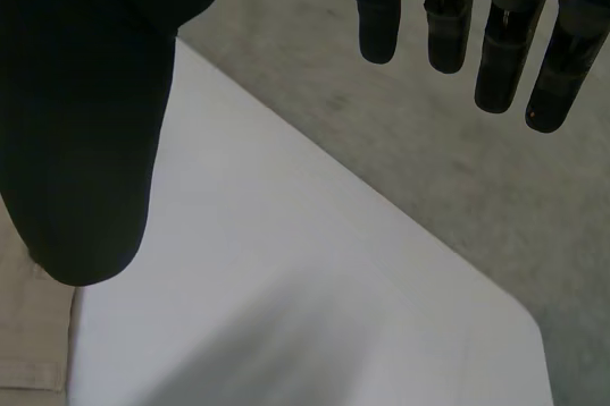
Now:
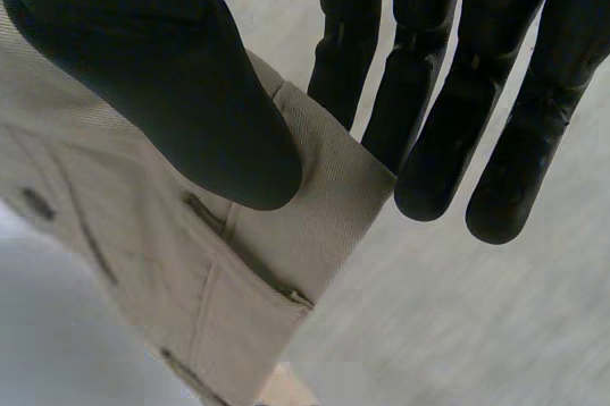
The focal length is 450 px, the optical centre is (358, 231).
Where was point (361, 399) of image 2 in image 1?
[412, 137]
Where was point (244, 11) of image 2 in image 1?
out of view
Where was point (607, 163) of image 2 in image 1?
out of view
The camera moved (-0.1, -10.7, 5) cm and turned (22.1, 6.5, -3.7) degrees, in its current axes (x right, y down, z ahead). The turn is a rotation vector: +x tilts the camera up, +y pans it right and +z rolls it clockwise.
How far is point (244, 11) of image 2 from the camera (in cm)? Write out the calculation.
Match in image 1: out of view, so can't triangulate
Depth ≈ 66.6 cm
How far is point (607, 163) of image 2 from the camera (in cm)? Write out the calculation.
Match in image 1: out of view, so can't triangulate
Depth ≈ 56.9 cm
